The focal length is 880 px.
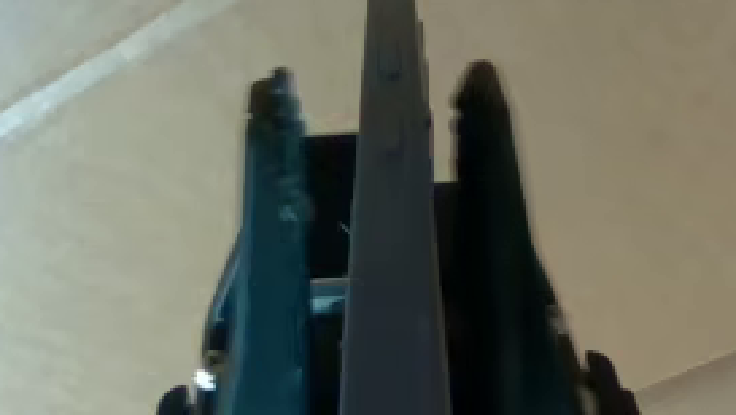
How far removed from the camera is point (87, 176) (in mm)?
494

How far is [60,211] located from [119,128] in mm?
75

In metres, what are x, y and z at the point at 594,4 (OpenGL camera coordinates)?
(0.123, 0.109, -0.471)

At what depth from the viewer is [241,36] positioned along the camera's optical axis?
44.1cm

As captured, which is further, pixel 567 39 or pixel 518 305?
pixel 567 39

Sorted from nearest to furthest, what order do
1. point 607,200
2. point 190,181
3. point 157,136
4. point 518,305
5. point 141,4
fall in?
point 518,305 → point 141,4 → point 157,136 → point 190,181 → point 607,200

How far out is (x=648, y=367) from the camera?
88.1cm

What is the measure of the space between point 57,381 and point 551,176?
0.389m

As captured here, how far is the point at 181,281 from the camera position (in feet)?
1.931

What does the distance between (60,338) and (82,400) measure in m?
0.095

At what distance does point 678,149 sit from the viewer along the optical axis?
23.18 inches

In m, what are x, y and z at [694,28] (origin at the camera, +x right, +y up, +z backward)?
(0.189, 0.104, -0.501)

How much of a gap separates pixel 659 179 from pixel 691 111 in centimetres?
6.9

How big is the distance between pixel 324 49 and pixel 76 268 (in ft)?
0.720

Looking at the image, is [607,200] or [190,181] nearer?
[190,181]

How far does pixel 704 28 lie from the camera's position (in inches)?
19.80

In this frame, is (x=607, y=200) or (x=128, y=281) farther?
(x=607, y=200)

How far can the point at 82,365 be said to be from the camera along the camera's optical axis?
25.27 inches

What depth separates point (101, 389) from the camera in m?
0.675

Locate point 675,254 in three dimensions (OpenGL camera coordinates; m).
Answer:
(0.253, -0.039, -0.704)

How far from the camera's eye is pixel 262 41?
44.7cm

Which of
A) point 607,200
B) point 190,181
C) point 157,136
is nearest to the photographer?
point 157,136

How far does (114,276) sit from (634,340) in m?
0.499
